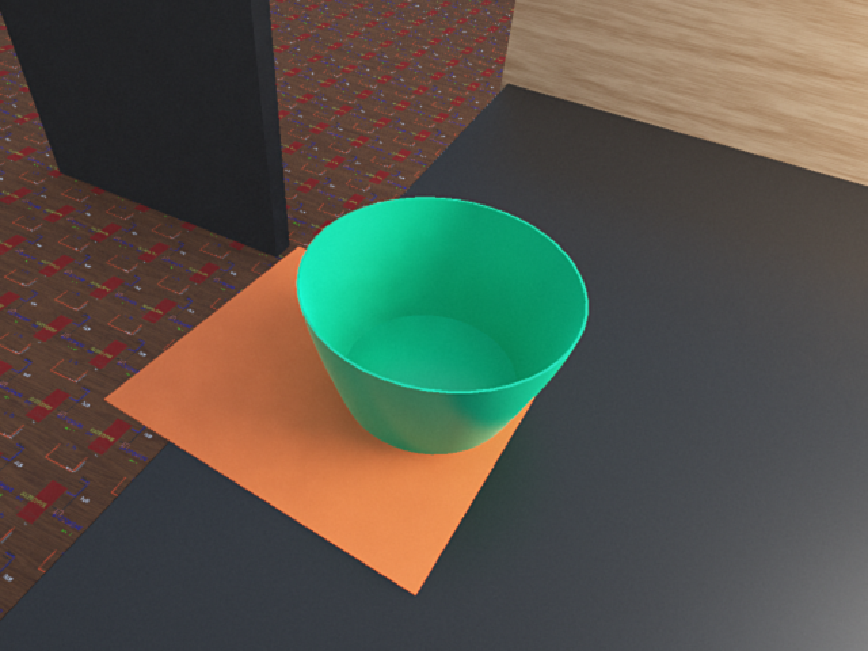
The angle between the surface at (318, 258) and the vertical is 11 deg.
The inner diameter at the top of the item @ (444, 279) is 8.6 in.
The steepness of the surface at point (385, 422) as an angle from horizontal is 74 deg.
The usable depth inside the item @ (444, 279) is 4.5 in.
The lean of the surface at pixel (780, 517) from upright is 90 deg.
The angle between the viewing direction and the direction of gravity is 45 deg.
